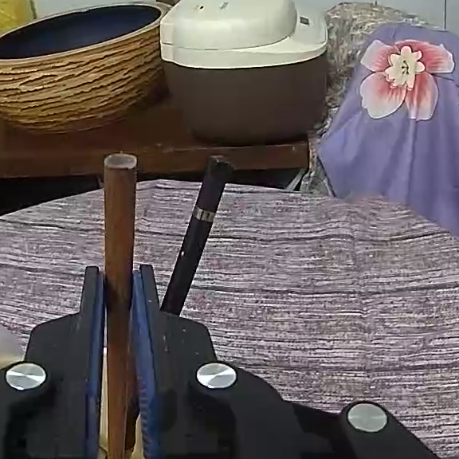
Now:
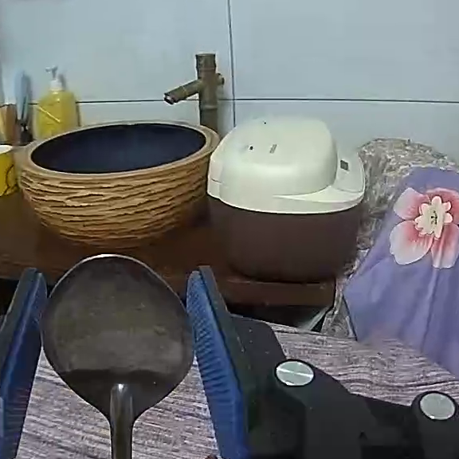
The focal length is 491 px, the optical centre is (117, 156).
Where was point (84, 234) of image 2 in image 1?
[44, 120]
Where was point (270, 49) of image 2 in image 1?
out of view
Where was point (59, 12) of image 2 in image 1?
out of view
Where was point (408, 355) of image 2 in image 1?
[390, 209]
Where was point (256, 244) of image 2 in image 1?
[217, 105]
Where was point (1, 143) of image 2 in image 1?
out of view
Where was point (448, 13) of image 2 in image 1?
out of view
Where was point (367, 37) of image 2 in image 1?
out of view
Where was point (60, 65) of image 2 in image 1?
out of view
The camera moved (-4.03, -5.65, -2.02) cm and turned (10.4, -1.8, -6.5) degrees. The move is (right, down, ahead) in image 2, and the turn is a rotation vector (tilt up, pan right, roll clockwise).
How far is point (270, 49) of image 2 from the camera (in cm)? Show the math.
Same point in image 1: out of view, so can't triangulate
Depth by eye ≈ 103.1 cm
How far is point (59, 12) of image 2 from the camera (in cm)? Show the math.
Same point in image 1: out of view, so can't triangulate
Depth by eye ≈ 115.3 cm
